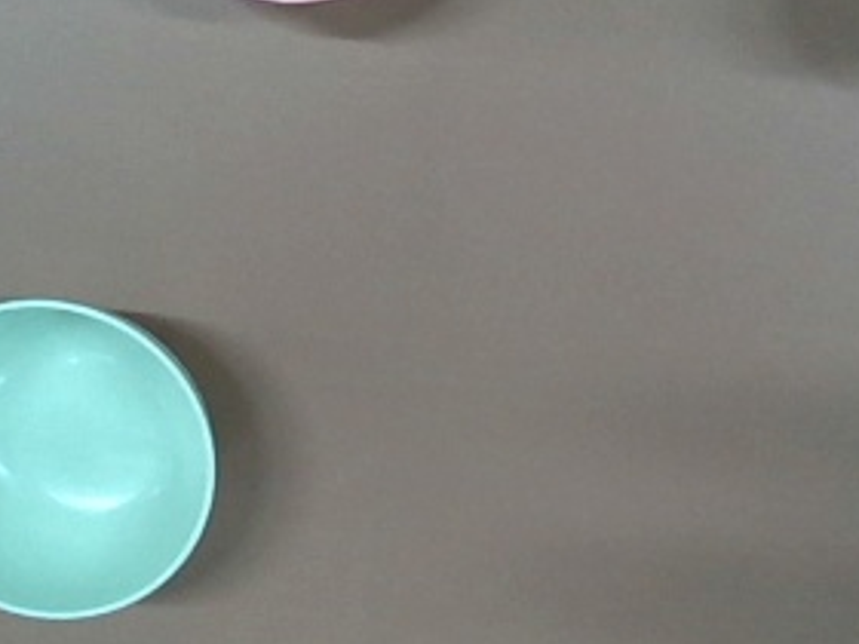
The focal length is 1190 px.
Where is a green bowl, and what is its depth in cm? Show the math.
Position in the image: (47, 440)
Edges: (47, 302), (47, 617)
Span in the image = 617 - 302 = 315 px
True span: about 13.3 cm
Depth = focal length * true span / span in the image = 1190 * 13.3 / 315 = 50.2 cm
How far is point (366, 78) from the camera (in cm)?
50.4
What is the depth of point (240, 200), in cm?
51.4
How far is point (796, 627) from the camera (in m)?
0.551
